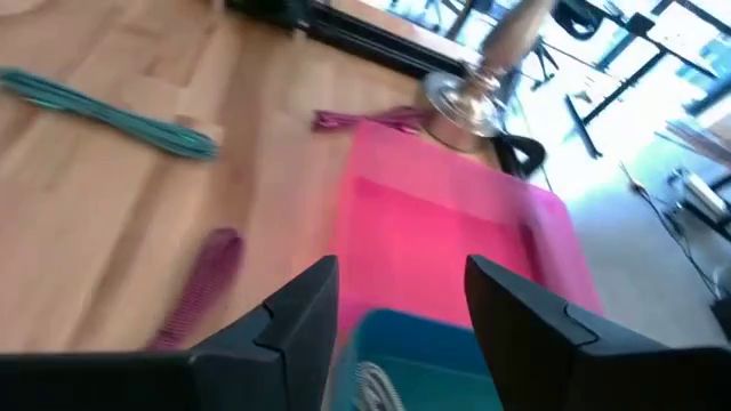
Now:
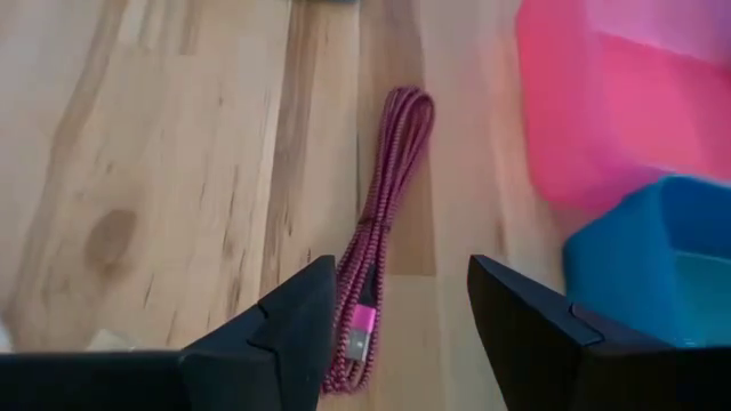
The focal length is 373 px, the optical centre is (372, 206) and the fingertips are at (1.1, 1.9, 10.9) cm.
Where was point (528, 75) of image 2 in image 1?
[333, 224]
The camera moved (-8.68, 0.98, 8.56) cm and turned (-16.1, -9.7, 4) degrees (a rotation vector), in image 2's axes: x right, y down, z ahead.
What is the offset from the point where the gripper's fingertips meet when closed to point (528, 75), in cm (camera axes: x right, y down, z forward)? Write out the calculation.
Same point in image 1: (333, 224)
Lens distortion: small
Corrected for the turn = (333, 224) rotated by (16.1, 9.7, -4) degrees = (394, 118)
Parallax in x = 394 − 528 = -134 px
Pixels from centre = 394 − 372 = 22 px
Depth = (focal length × move right − pixels from centre × move ahead) / parallax = (373 × (-8.68) − 22 × 8.56) / (-134) = (-3237.64 − 188.32) / (-134) = -3425.96 / (-134) = 25.6 cm
Right of the camera = (x − centre x) × depth / focal length = (528 − 372) × 25.6 / 373 = 10.7 cm
Down from the camera = (y − centre y) × depth / focal length = (75 − 206) × 25.6 / 373 = -9.0 cm
Offset = (right, down, depth) − fingertips = (10.7, -9.0, 25.6) − (1.1, 1.9, 10.9) = (9.6, -10.9, 14.7) cm
Between the fingers? no
